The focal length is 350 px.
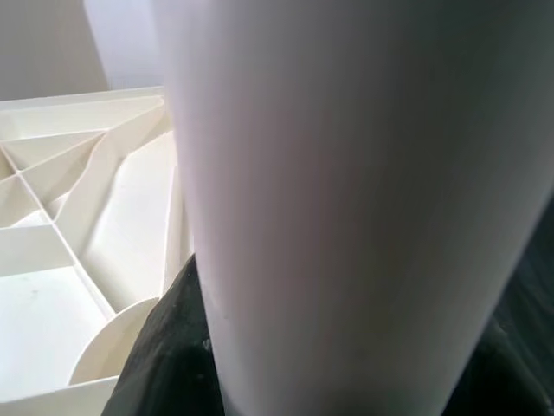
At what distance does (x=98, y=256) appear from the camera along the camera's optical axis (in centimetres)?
20.9

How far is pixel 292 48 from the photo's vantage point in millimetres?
43

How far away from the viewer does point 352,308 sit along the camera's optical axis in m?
0.05

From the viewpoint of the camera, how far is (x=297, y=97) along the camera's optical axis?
0.04 metres

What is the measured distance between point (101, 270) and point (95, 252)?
1.9 centimetres

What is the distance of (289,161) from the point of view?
4.8cm

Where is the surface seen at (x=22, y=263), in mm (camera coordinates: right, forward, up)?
(-148, 204, -35)

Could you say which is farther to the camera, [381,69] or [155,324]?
[155,324]

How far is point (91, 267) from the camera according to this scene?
0.20 meters

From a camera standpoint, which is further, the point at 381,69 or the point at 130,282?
the point at 130,282

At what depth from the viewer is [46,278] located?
19.6 centimetres

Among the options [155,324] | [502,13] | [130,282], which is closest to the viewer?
[502,13]

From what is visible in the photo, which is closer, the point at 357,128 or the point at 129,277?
the point at 357,128

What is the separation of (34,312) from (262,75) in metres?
0.19

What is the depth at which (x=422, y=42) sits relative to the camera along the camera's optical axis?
0.04 m

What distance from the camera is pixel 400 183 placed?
4.6cm

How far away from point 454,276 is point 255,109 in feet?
0.13

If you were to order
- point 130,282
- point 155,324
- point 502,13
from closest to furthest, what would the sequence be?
point 502,13 → point 155,324 → point 130,282

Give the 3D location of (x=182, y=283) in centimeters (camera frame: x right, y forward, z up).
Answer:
(-1.8, 6.7, -1.5)

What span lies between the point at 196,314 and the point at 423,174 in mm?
44

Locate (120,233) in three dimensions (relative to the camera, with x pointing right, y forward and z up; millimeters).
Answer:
(-101, 228, -19)
